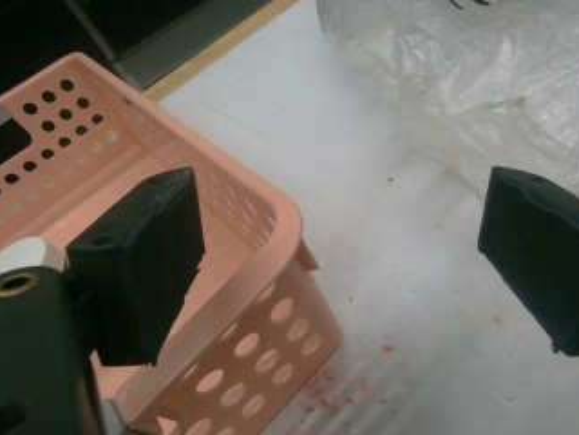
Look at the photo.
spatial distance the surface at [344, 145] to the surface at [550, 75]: 0.130 m.
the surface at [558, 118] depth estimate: 0.199 m.
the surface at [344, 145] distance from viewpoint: 0.253 m.
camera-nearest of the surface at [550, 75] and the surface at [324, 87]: The surface at [550, 75].
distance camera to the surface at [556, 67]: 0.224 m.
